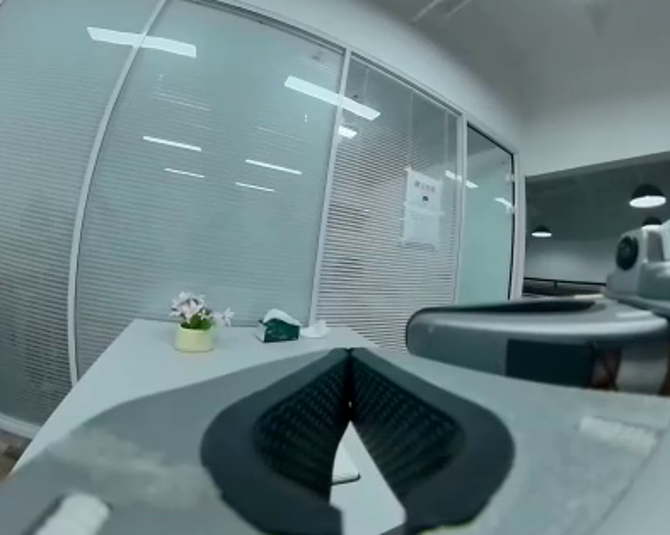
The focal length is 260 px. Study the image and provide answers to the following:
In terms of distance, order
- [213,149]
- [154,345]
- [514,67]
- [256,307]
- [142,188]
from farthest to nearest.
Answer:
[514,67] > [256,307] > [213,149] > [142,188] > [154,345]

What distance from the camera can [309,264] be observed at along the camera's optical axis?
3.961 feet

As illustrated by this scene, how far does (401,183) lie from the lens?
4.520ft

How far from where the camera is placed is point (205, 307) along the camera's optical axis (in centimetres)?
79.8

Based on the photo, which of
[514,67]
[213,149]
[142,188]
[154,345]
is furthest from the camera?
[514,67]

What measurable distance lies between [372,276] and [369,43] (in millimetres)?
1398

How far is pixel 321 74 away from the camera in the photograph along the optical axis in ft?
3.57

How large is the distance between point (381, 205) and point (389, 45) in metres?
1.07

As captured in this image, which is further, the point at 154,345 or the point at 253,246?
the point at 253,246

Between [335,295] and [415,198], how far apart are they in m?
0.74

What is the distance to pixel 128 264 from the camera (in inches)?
34.18

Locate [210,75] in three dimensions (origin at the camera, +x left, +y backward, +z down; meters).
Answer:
(0.567, -0.867, -0.827)

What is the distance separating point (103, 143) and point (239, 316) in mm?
921

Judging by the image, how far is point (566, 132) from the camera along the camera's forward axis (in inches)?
61.21

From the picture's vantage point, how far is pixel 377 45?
118.7cm

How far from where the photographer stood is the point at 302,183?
1137 millimetres

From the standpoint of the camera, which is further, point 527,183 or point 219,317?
point 527,183

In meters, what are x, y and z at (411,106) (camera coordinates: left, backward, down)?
(-0.489, -1.357, -0.995)

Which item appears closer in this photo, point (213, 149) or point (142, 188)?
point (142, 188)

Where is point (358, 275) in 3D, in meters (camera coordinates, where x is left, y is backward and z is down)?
(-0.122, -1.323, 0.041)

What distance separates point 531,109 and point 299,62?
2325 millimetres

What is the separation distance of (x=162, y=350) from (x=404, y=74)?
1843mm

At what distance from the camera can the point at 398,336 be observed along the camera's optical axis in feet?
4.88
